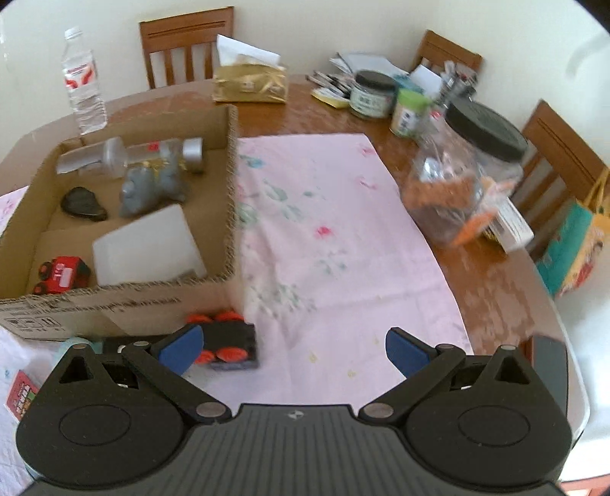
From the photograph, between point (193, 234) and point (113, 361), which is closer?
point (113, 361)

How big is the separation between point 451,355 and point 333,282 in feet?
0.562

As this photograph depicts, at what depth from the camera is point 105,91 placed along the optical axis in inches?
34.97

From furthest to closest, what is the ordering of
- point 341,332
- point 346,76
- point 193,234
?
point 346,76 → point 193,234 → point 341,332

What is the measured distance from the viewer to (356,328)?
0.226 m

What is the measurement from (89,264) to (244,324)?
179 millimetres

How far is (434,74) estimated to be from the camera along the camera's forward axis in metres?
0.926

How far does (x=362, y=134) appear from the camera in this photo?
39.8cm

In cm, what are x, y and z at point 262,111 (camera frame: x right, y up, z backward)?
(-5.5, 25.1, -42.8)

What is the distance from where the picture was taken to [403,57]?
1097mm

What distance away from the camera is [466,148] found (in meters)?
0.204

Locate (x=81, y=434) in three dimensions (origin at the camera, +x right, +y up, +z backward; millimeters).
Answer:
(-44, -35, -38)

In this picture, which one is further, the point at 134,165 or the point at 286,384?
the point at 134,165

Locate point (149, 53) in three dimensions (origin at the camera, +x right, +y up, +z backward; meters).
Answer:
(-0.579, 0.831, -0.789)

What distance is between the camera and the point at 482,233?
0.984 feet

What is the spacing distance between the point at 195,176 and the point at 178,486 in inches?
12.44

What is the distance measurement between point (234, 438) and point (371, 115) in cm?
49.1

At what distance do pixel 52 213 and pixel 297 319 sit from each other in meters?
0.324

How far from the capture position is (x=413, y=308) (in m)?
0.238

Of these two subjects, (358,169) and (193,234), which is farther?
(358,169)

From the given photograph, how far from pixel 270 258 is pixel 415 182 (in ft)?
0.620

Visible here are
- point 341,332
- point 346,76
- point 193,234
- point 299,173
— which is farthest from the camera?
point 346,76

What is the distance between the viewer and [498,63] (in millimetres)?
647
